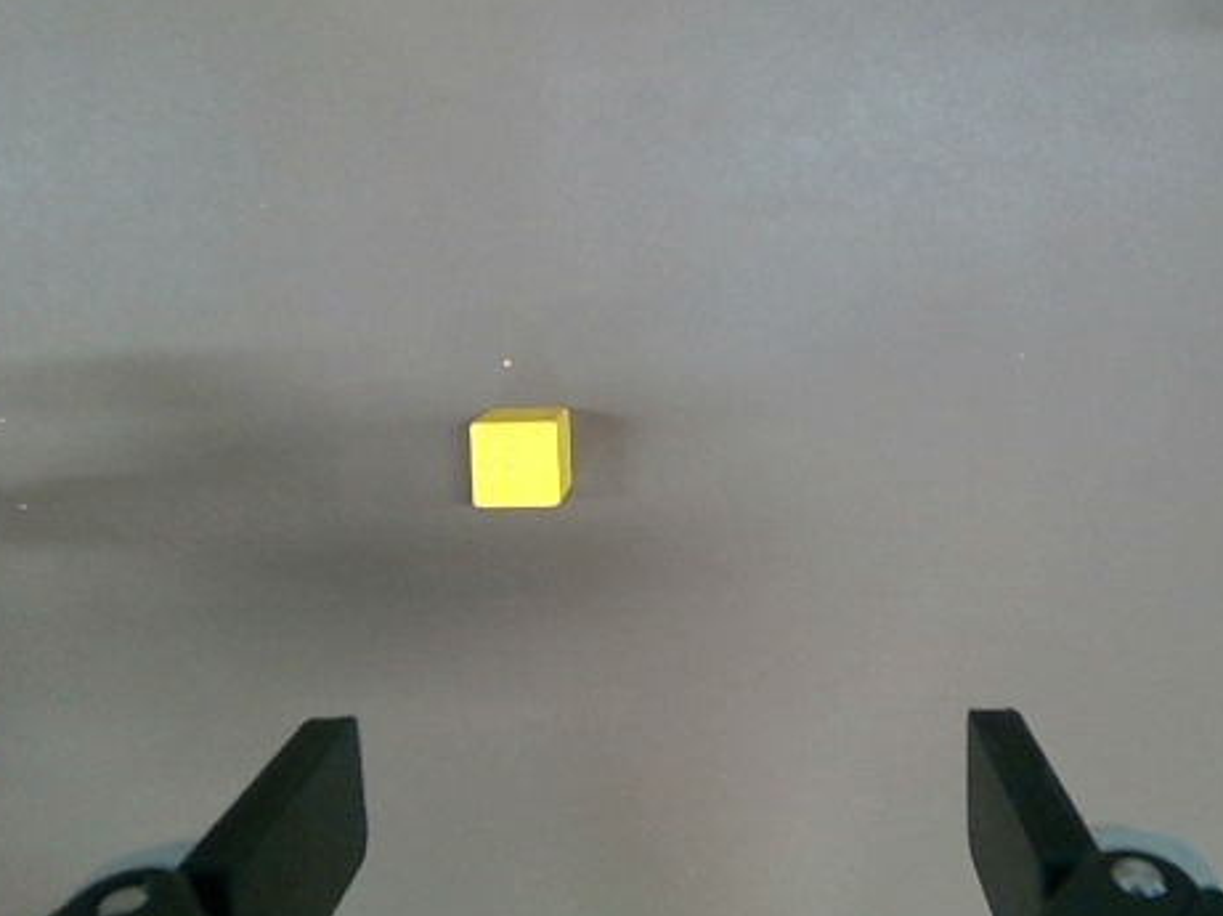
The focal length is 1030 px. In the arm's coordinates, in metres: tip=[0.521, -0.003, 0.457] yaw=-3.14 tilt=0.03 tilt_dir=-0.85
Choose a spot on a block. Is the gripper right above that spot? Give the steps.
Block: at (521, 458)
Spot straight below the gripper: (721, 383)
Offset right in the picture ≈ -0.109 m
Offset up in the picture ≈ -0.034 m
Picture right, in the arm's axes = (cos(yaw), sin(yaw)) = (cos(-3.14), sin(-3.14)) = (-1.000, -0.002)
Picture up, in the arm's axes = (-sin(yaw), cos(yaw)) = (0.002, -1.000)
Move = offset right × picture right + offset up × picture up = -0.109 × (-1.000, -0.002) + (-0.034) × (0.002, -1.000) = (0.109, 0.034) m
Goal = tip + move = (0.521, -0.003) + (0.109, 0.034) = (0.630, 0.031) m
Distance to move = √(0.109² + 0.034²) = 0.114 m
Lined up (within 0.02 m)? 0.114 ≥ 0.02, so no
